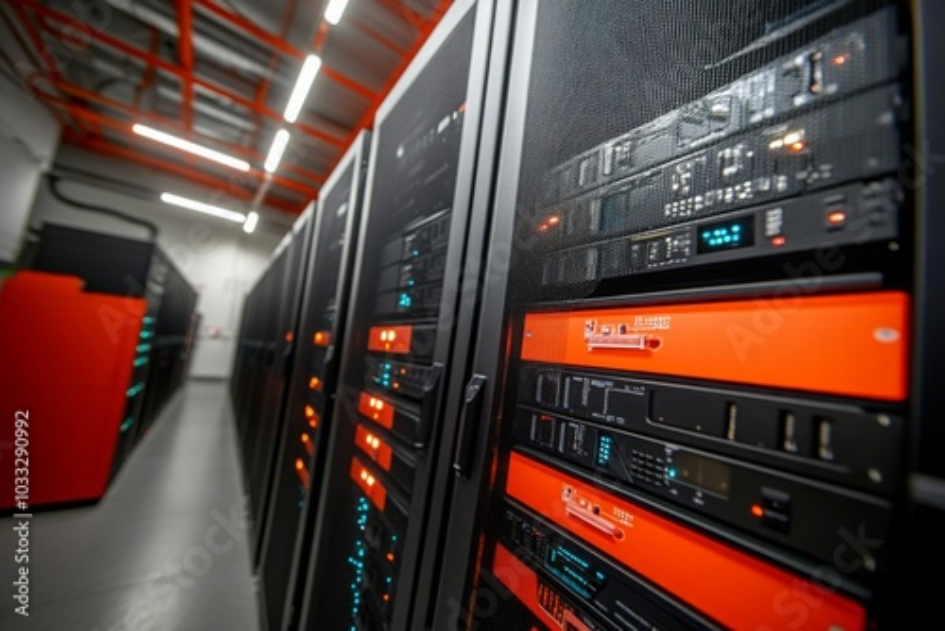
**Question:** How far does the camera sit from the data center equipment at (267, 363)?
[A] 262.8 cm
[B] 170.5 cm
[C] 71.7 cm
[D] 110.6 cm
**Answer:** A

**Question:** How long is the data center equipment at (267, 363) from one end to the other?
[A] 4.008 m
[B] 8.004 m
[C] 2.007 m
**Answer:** C

